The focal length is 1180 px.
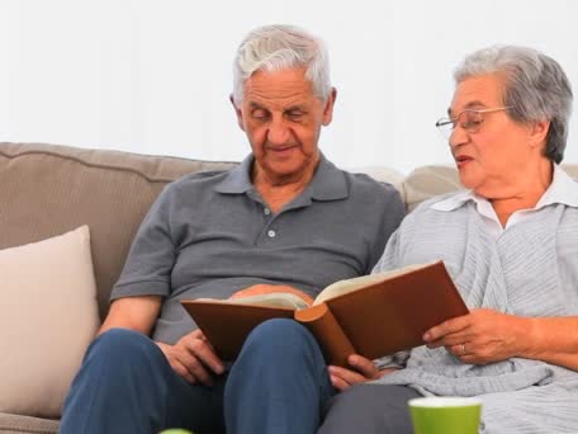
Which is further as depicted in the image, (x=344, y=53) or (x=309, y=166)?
(x=344, y=53)

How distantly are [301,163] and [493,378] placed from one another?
28.7 inches

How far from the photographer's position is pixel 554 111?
2.42 metres

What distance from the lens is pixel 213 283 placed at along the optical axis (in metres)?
2.58

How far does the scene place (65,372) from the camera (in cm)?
255

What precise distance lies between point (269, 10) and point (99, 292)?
4.60ft

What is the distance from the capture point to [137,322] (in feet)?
8.42

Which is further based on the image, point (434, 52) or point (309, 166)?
point (434, 52)

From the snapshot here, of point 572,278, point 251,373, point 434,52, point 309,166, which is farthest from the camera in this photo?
point 434,52

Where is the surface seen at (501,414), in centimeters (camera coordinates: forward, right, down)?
(206, 37, 34)

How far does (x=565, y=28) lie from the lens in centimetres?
372

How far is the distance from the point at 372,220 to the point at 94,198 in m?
0.69

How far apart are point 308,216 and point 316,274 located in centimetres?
15

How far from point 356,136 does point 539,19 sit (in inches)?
26.8

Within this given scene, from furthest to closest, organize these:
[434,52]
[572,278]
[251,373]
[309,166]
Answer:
1. [434,52]
2. [309,166]
3. [572,278]
4. [251,373]

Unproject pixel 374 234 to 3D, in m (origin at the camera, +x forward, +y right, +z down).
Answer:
(2.60, 0.19, 0.04)

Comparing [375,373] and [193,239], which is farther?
[193,239]

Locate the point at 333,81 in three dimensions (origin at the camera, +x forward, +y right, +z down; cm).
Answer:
(377, 14, -43)

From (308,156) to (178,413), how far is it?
75 cm

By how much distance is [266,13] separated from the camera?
3832 millimetres

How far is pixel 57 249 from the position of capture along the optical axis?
2696 mm

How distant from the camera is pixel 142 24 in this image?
3.87 metres

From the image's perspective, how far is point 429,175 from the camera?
2.79 m
